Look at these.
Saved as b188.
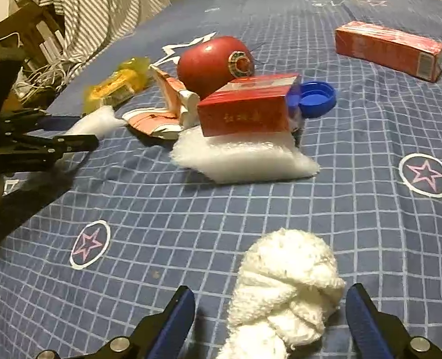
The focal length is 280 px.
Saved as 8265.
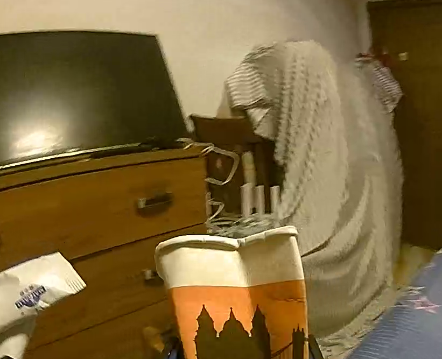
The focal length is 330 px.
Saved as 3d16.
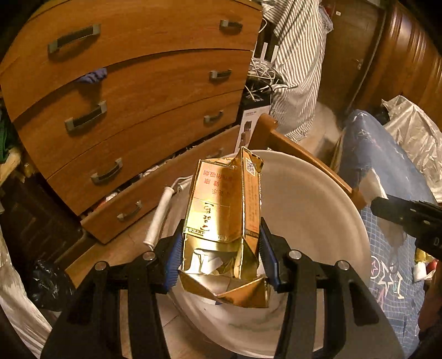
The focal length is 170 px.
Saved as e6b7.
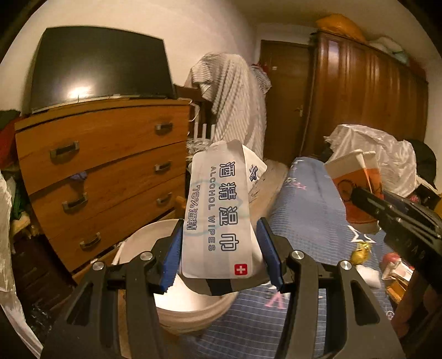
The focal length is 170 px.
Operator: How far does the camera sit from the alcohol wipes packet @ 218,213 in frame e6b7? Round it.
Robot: 10 cm
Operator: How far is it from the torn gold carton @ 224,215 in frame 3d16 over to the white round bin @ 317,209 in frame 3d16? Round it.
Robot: 19 cm
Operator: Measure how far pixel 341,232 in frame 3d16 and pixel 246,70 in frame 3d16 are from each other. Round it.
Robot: 64 cm
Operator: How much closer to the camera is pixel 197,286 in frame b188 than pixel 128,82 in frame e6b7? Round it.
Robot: 49 cm
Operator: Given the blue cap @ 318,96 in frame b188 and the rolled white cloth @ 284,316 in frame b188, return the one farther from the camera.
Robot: The blue cap
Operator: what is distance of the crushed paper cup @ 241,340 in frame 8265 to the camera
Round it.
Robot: 11 cm
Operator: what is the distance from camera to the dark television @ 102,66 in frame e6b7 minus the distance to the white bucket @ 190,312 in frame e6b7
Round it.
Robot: 28 cm
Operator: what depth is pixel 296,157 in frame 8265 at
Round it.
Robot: 133 cm
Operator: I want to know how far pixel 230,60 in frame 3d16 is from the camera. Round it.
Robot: 46 cm
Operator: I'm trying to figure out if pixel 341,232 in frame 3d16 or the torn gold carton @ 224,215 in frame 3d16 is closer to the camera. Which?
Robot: The torn gold carton @ 224,215 in frame 3d16
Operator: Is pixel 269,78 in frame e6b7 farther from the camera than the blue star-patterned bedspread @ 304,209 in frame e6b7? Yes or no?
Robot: Yes
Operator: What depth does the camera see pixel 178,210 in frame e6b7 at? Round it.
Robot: 47 cm
